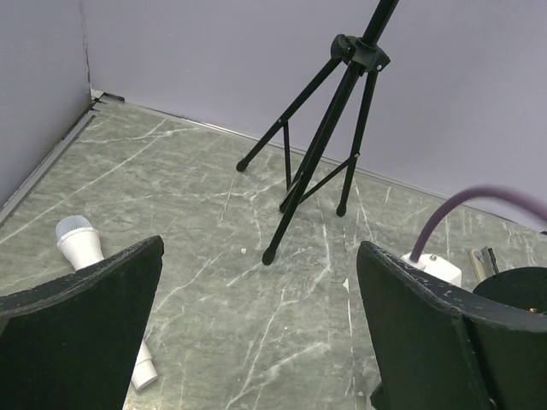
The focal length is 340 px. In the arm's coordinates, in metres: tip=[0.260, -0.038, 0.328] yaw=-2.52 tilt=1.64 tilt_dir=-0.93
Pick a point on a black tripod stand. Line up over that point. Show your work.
Black tripod stand: at (363, 57)
Going straight down, the gripper lands at: (177, 409)
Error right in the image: about 0.111 m
Error up in the image: about 0.293 m
Image right, in the arm's axes = (cos(yaw), sin(yaw)) = (cos(-2.52), sin(-2.52)) = (-0.813, -0.582)
Image up, in the arm's axes = (-sin(yaw), cos(yaw)) = (0.582, -0.813)
Move = error right * image right + error up * image up = 0.111 * (-0.813, -0.582) + 0.293 * (0.582, -0.813) = (0.080, -0.303) m
New position = tip + move = (0.260, -0.038) + (0.080, -0.303) = (0.340, -0.341) m
Length of the move = sqrt(0.080^2 + (-0.303)^2) = 0.313 m
Lined up before the move (within 0.02 m)? 0.313 >= 0.02, so no
